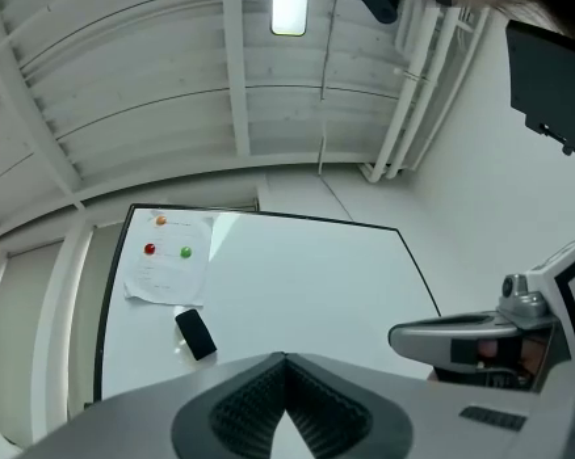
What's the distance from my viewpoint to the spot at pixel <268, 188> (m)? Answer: 1.68 m.
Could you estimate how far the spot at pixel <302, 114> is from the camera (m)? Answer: 1.61 m.
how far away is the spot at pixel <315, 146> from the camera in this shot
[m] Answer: 1.85 m.
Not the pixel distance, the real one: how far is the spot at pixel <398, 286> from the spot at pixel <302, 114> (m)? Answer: 1.53 m.
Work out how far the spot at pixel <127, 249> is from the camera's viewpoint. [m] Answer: 0.47 m.
